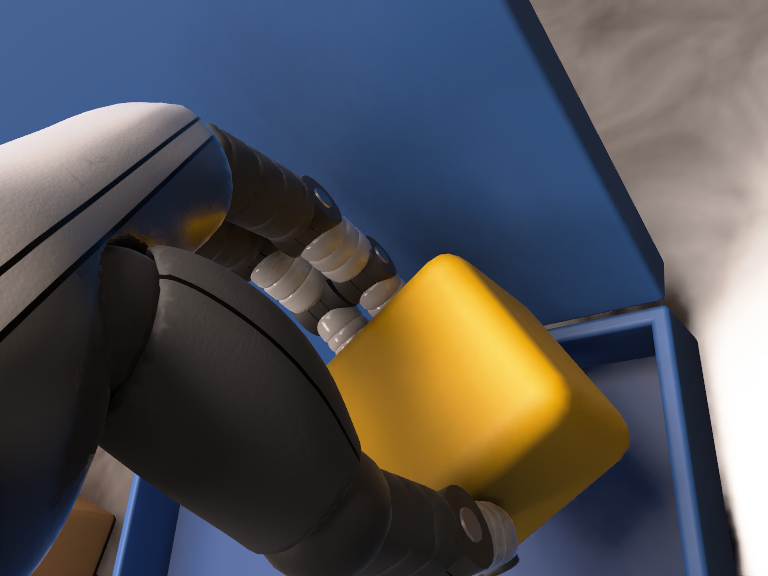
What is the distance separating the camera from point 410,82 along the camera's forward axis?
0.172 metres

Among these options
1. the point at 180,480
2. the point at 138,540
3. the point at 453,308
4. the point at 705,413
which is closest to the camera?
the point at 180,480

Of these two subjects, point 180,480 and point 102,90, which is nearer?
point 180,480

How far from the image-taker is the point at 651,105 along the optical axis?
0.913 feet

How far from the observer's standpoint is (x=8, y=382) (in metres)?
0.061

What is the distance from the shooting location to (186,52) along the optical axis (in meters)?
0.183

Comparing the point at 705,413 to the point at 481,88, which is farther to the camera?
the point at 705,413

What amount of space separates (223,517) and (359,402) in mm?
80

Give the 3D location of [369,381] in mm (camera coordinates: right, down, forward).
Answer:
(-4, 24, 171)

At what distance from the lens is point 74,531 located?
38.3 cm

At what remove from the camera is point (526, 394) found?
142 mm

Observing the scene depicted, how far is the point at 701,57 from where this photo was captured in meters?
0.272

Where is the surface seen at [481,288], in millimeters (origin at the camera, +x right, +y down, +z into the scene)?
(24, 0, 165)

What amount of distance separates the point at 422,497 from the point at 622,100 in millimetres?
230

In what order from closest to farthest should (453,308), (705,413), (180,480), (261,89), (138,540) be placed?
1. (180,480)
2. (453,308)
3. (261,89)
4. (705,413)
5. (138,540)

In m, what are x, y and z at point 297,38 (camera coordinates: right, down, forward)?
(-0.022, -0.065, 0.171)

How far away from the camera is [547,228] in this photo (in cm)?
19.6

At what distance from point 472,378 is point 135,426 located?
87 mm

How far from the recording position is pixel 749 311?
223 millimetres

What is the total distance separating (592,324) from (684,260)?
0.177 ft

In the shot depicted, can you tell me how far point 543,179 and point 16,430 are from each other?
5.97 inches

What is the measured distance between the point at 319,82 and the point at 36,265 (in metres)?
0.123
